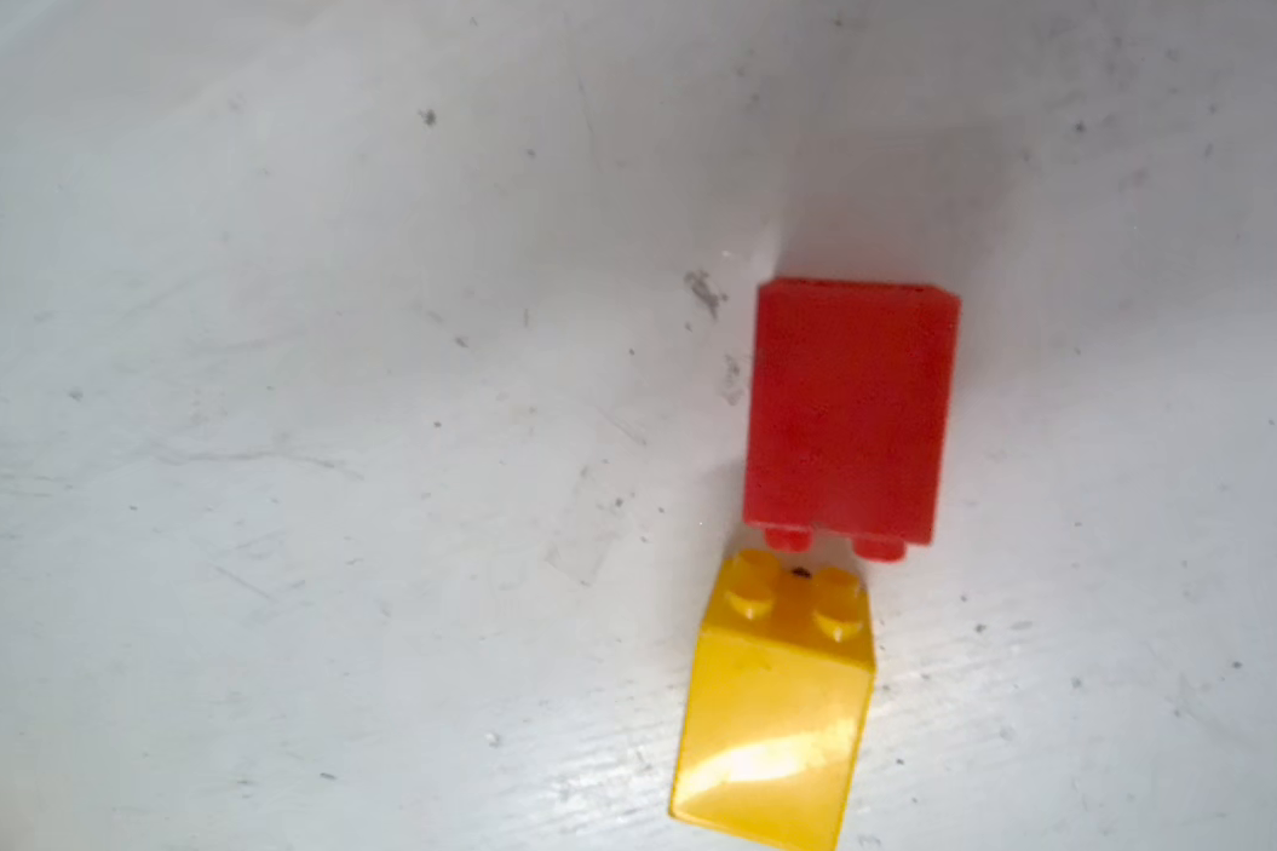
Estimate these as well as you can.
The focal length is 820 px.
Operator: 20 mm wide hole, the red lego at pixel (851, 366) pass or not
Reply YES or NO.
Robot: NO
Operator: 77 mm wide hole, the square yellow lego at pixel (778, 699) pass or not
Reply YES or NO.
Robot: YES
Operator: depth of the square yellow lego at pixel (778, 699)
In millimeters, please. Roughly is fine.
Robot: 144 mm
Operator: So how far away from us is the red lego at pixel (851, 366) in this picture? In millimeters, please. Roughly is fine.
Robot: 130 mm
